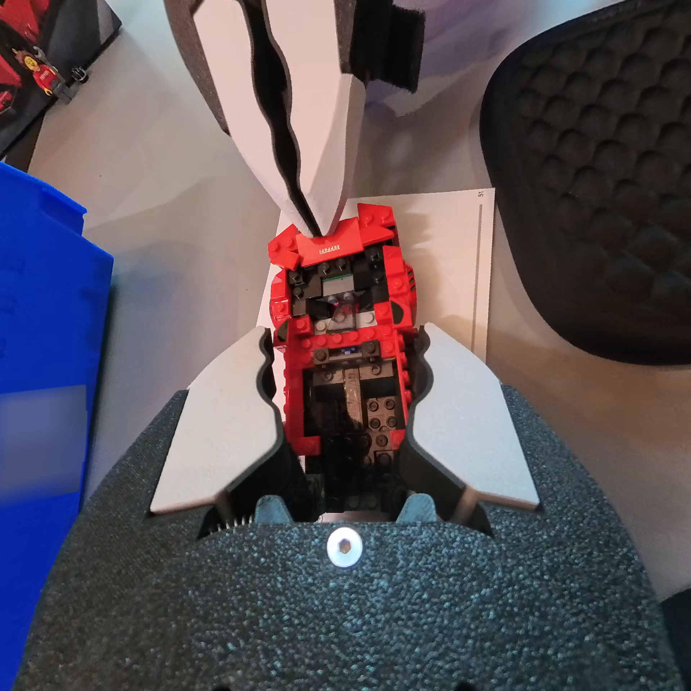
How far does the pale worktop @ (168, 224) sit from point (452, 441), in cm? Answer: 25.2 cm.
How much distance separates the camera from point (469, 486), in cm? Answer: 6.2 cm.
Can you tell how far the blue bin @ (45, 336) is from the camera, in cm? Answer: 16.6 cm.
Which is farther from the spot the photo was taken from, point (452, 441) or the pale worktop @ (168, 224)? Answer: The pale worktop @ (168, 224).
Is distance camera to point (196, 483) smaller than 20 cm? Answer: Yes.
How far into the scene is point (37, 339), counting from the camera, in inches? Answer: 6.4 in.
